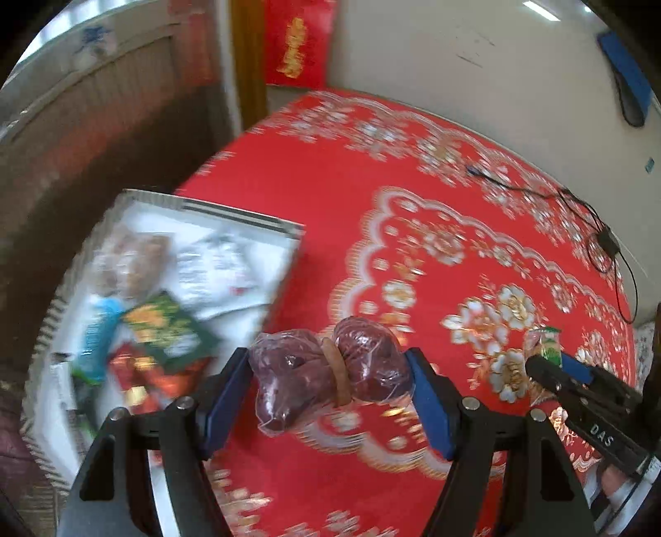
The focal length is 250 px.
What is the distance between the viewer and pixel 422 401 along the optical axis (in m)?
0.089

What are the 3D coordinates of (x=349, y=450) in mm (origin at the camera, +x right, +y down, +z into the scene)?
(16, 118, 151)

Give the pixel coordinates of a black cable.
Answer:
[597,227]

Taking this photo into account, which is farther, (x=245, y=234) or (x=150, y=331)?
(x=245, y=234)

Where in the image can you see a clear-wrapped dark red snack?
(297, 380)

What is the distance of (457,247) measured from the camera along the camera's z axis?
0.242 metres

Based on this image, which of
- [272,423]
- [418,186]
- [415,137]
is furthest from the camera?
[415,137]

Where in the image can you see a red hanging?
[297, 41]

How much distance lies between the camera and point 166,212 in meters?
0.222

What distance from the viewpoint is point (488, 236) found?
25.6 cm

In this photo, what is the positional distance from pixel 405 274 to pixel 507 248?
15.7 cm

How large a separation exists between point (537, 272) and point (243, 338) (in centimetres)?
34.0

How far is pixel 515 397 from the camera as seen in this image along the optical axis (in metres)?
0.170

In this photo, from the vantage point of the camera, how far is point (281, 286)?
7.21 inches

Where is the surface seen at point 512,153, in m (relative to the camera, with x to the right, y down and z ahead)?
(0.412, -0.290, 0.392)

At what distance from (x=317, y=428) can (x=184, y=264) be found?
0.534ft

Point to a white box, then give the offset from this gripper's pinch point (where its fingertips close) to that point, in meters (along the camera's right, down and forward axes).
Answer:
(248, 217), offset (-0.065, -0.091, 0.069)

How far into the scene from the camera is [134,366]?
139mm

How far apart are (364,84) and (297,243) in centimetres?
48.8

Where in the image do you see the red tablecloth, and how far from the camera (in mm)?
[330,198], 260 mm

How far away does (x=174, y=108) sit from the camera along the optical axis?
34.2 centimetres

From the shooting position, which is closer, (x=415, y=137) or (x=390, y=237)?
(x=390, y=237)
